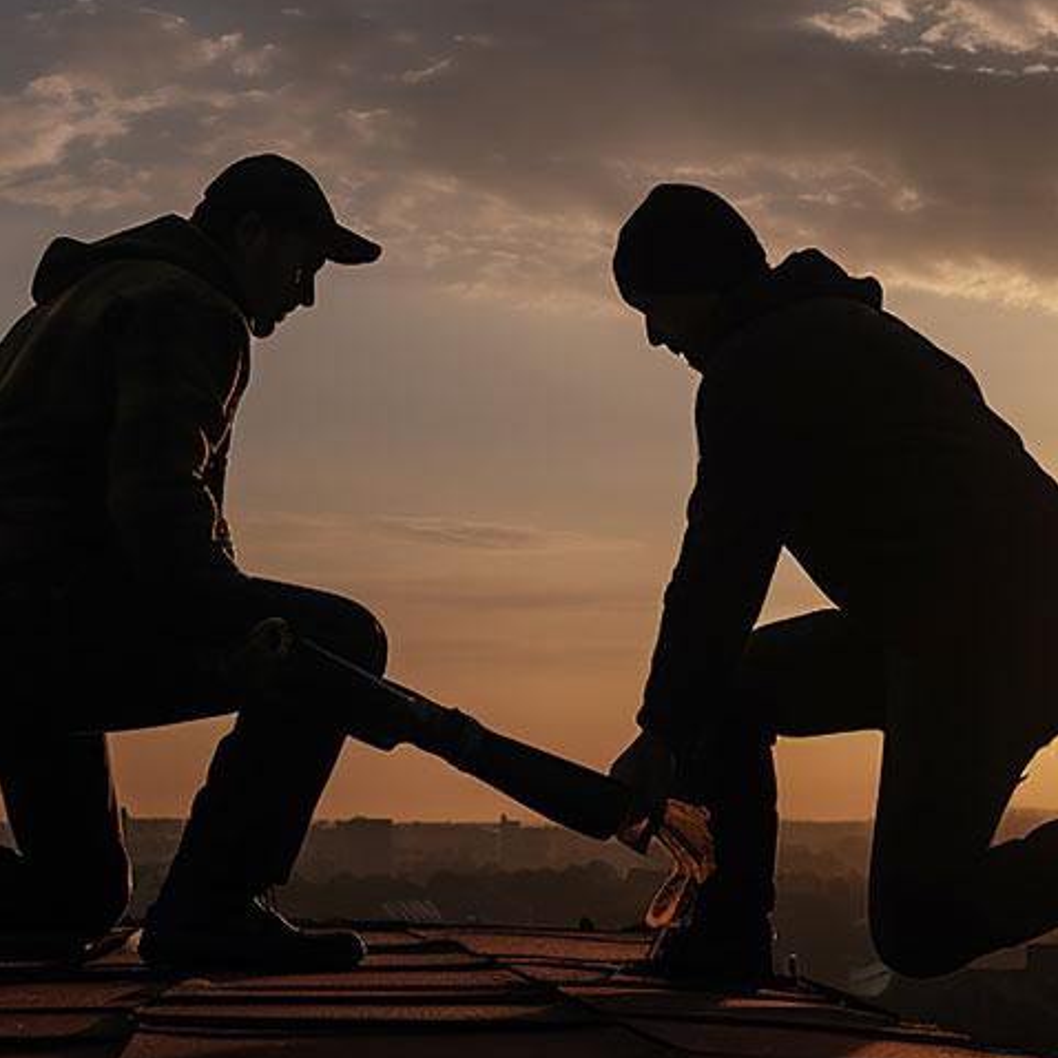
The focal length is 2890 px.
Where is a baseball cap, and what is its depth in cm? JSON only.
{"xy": [286, 204], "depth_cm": 405.8}
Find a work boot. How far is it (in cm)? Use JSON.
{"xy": [240, 937], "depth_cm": 385.5}
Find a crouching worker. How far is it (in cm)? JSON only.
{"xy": [98, 607], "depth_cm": 392.9}
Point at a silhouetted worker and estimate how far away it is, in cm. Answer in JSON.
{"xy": [893, 634], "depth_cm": 382.1}
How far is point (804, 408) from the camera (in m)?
3.716
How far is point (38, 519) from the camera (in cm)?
390.8
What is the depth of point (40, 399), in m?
3.912
